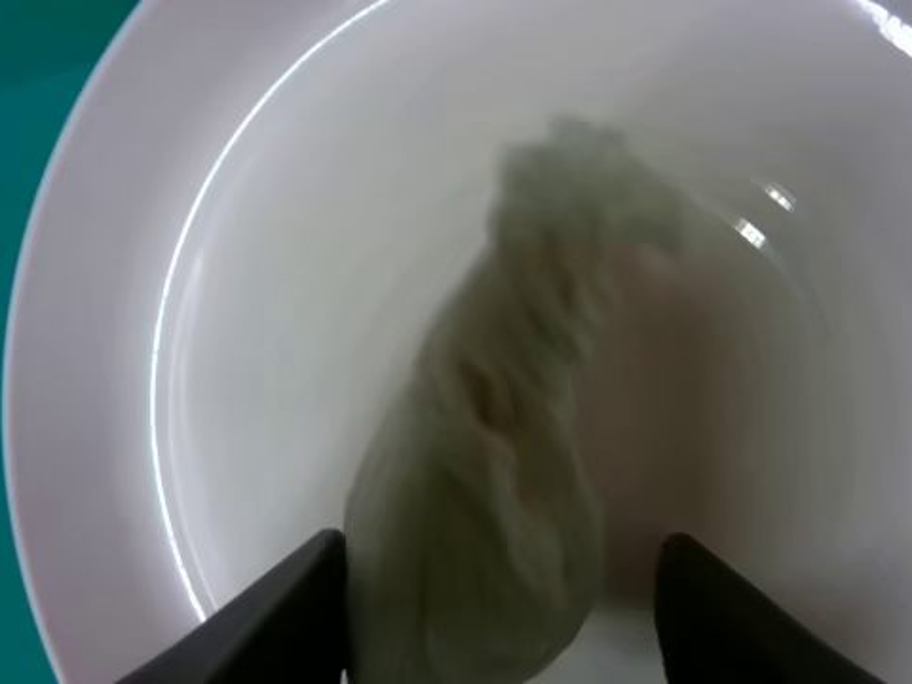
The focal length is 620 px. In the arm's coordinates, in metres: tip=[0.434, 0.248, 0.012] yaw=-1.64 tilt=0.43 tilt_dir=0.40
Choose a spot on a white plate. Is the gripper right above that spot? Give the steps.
White plate: pixel (255, 238)
Going straight down, the gripper lands at: (500, 565)
Offset right in the image: about -0.046 m
Offset up in the image: about 0.052 m
Image right, in the arm's axes = (cos(yaw), sin(yaw)) = (cos(-1.64), sin(-1.64)) = (-0.069, -0.998)
Image up, in the arm's axes = (-sin(yaw), cos(yaw)) = (0.998, -0.069)
Move = offset right * image right + offset up * image up = -0.046 * (-0.069, -0.998) + 0.052 * (0.998, -0.069) = (0.055, 0.042) m
New position = tip + move = (0.434, 0.248) + (0.055, 0.042) = (0.489, 0.290) m
Length of the move = sqrt(0.055^2 + 0.042^2) = 0.069 m
Lined up (within 0.02 m)? 0.069 >= 0.02, so no
